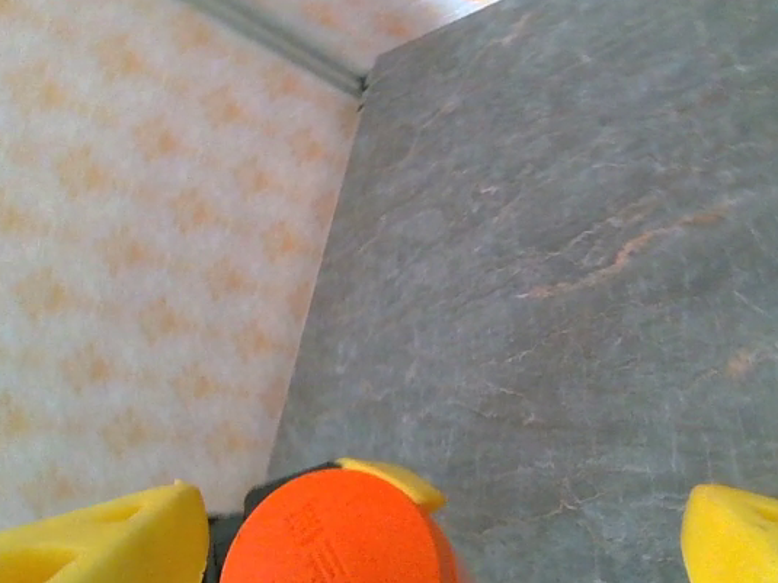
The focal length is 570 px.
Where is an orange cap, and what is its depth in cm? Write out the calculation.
Location: (339, 566)
Endpoints: (226, 560), (452, 560)
Apparent size = 452 - 226 = 226 px
Actual size ~ 5.1 cm
Depth = focal length * actual size / apparent size = 570 * 5.1 / 226 = 12.9 cm
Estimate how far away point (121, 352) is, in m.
0.68
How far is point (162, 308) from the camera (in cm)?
70.8
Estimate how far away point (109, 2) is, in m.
0.65
